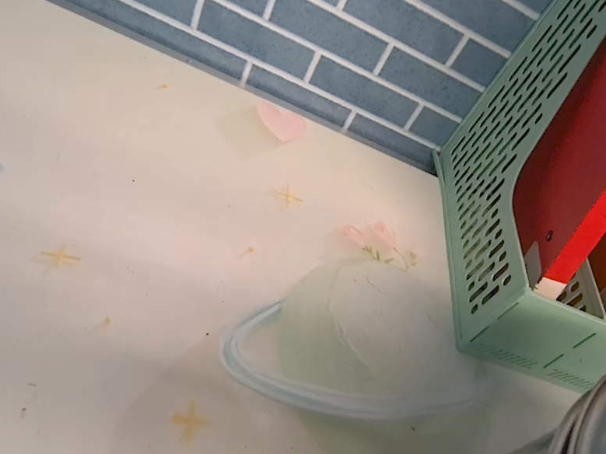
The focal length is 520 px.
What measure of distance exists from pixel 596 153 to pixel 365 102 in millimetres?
272

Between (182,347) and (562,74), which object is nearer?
(182,347)

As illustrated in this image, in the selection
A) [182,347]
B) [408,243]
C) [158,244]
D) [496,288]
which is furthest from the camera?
[408,243]

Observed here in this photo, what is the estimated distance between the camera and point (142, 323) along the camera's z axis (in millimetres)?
354

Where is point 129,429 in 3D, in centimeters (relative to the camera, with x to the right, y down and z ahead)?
(-10.2, 11.4, 31.1)

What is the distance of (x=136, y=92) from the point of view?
0.48m

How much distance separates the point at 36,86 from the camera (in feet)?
1.45

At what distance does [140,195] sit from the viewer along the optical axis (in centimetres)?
41.5

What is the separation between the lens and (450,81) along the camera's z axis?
0.56 meters

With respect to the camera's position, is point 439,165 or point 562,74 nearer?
point 562,74

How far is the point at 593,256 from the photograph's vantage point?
1.490 feet

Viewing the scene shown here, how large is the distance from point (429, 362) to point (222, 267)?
18.7cm

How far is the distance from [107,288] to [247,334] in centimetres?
9.9

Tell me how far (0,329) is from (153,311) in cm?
8.9

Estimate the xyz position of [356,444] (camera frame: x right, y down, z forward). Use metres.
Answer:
(0.038, 0.145, 0.359)

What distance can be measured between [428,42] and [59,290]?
39.8cm

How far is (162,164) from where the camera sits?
44.2cm

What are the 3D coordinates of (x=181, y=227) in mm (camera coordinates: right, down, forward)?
(-93, 3, 413)

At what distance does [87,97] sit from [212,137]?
0.10 meters

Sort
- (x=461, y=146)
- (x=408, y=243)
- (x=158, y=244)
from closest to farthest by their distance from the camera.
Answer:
(x=158, y=244)
(x=408, y=243)
(x=461, y=146)

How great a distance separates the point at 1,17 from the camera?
18.44 inches

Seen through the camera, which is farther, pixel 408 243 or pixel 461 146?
pixel 461 146

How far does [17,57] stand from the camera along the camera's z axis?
0.45 meters
